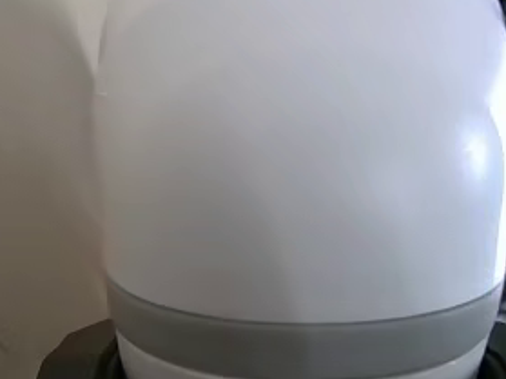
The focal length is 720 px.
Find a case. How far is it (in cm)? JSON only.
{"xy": [307, 276], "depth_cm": 6.3}
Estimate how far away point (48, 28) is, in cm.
11.2
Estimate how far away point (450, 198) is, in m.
0.064
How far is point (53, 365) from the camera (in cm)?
7.8
